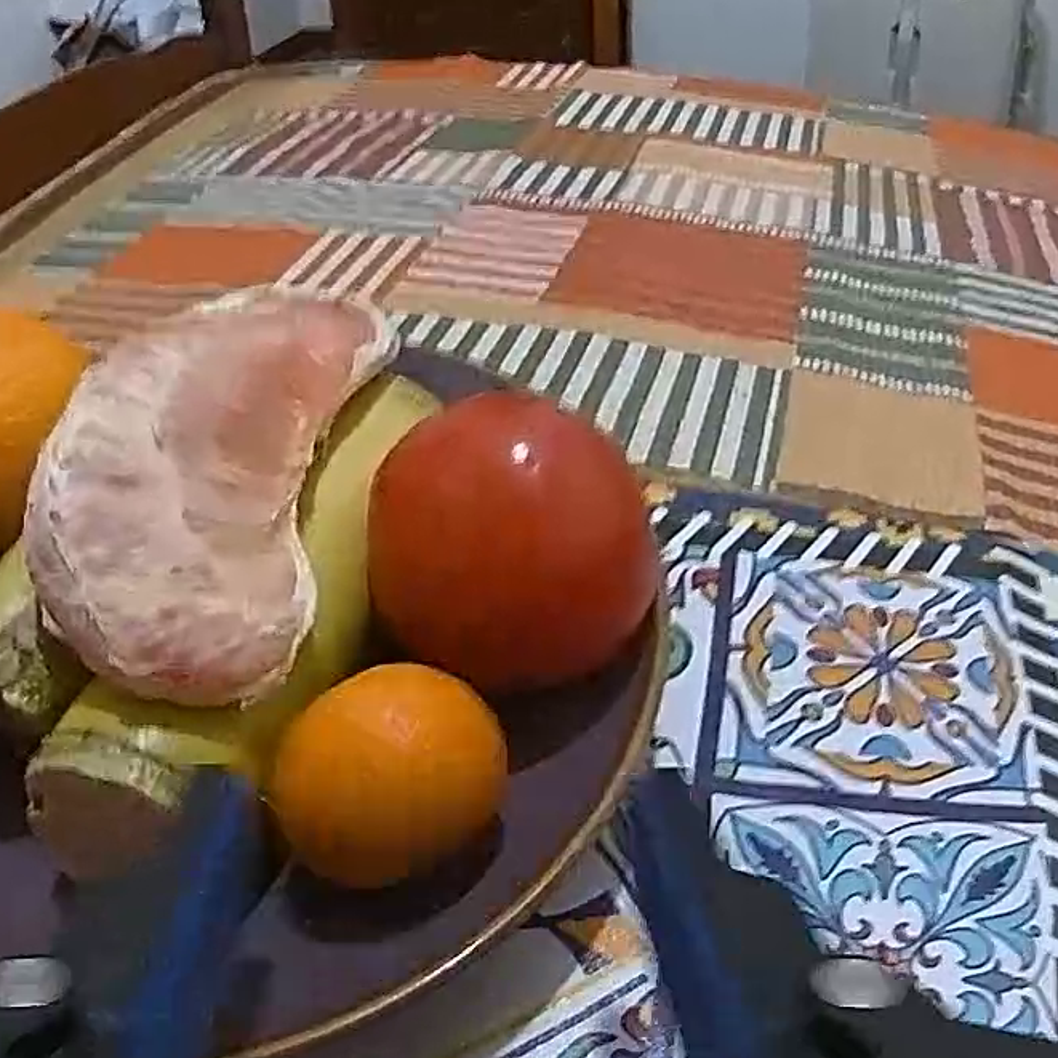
- the patterned cloth at column 892, row 727 z distance from camera: 174 millimeters.
- required jaw opening for the red tomato at column 509, row 559: 46 millimeters.
- Euclidean the patterned cloth at column 892, row 727–the dark round plate at column 461, row 905: 96 millimeters.
- the peeled pomelo wedge at column 194, row 519 z distance from camera: 144 millimeters.
